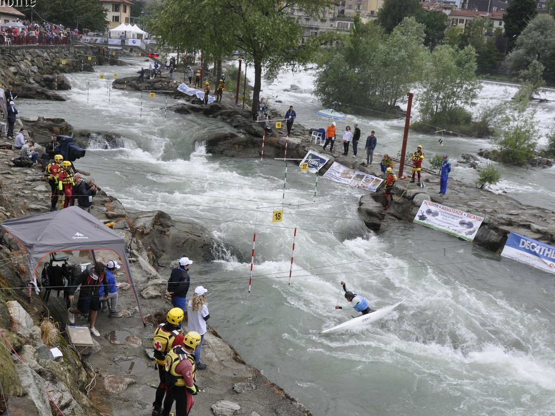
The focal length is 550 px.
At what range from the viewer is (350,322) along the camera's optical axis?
1279 centimetres

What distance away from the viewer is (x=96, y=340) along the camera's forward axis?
961 centimetres

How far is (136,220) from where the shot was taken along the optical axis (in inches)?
626

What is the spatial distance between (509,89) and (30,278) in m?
63.2

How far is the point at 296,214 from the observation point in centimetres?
1997

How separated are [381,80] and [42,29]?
3520 centimetres

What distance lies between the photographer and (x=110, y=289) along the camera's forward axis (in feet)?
33.7

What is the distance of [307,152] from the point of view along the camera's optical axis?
93.3 ft

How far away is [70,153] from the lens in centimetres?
1829

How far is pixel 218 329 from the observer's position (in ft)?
40.6

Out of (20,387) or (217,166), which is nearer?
(20,387)

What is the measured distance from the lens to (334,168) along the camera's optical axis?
25578 mm

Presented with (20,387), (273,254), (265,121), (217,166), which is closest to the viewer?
(20,387)

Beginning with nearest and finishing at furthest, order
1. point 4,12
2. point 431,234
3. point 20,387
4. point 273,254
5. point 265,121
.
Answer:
1. point 20,387
2. point 273,254
3. point 431,234
4. point 265,121
5. point 4,12

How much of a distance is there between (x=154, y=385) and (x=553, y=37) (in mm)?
73283

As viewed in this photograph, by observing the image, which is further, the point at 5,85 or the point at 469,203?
the point at 5,85

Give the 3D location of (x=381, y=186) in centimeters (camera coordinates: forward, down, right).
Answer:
(2316, -89, 433)

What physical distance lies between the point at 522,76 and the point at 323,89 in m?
22.4

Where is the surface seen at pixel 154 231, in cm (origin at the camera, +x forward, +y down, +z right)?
(1546, 66, -351)

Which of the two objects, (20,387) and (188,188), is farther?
(188,188)

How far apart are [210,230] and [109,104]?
23.8 meters

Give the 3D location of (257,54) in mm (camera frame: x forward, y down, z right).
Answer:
(32197, -8967, -1190)

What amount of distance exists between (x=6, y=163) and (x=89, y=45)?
53.9 metres
